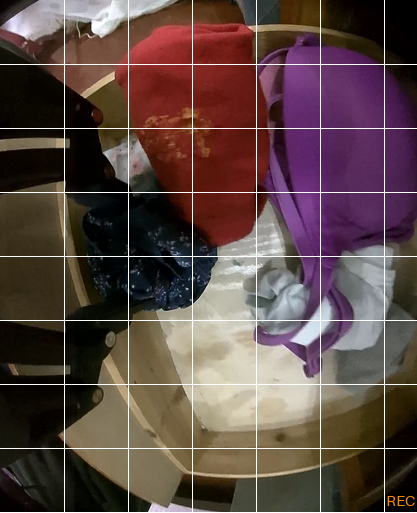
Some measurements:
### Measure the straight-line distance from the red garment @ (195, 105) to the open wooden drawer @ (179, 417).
~235 millimetres.

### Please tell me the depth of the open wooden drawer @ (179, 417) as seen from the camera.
~149 millimetres.

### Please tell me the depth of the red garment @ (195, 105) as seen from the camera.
~60 millimetres.

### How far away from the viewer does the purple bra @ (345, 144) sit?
~66 millimetres.

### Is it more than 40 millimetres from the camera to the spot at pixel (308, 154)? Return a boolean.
True

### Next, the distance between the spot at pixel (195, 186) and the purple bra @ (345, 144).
~76 millimetres.

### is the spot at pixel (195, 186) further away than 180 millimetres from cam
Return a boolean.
False

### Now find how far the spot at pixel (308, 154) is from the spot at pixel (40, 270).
~144 millimetres.

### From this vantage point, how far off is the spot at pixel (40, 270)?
~75 millimetres.

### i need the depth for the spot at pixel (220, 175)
~81 millimetres.

